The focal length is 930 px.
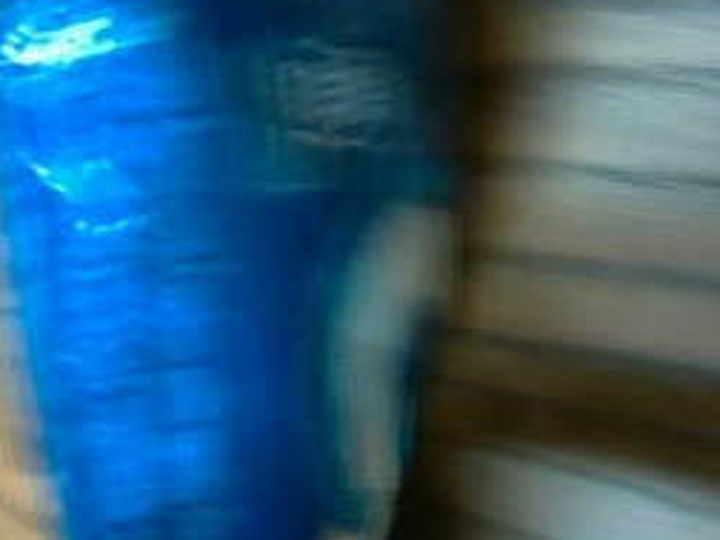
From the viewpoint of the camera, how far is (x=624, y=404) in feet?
0.349

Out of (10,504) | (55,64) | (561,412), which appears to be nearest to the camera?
(55,64)

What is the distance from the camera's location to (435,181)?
0.102 metres

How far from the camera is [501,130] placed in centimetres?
10.4

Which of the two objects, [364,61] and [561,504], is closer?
[364,61]

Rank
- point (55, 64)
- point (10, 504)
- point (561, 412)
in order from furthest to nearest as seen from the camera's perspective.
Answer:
1. point (10, 504)
2. point (561, 412)
3. point (55, 64)

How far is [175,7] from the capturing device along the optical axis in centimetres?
7.6

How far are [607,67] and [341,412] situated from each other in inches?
1.69

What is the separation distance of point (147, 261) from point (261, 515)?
1.07 inches

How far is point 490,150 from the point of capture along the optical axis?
105mm

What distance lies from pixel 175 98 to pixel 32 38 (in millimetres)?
14

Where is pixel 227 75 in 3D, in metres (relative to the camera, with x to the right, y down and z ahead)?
(-0.012, -0.017, 0.079)

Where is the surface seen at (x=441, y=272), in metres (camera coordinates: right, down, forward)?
(0.009, 0.000, 0.110)

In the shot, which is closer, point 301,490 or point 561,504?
point 301,490

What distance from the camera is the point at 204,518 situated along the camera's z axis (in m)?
0.087

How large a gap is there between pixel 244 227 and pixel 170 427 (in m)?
0.020

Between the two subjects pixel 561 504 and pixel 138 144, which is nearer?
pixel 138 144

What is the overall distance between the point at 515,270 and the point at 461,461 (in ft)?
0.083

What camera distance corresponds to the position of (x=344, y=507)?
95 mm

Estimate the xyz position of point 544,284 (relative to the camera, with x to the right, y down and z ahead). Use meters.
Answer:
(0.019, 0.002, 0.107)

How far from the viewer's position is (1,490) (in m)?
0.158

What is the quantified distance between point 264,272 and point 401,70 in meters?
0.025

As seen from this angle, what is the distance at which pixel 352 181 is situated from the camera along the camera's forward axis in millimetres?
91
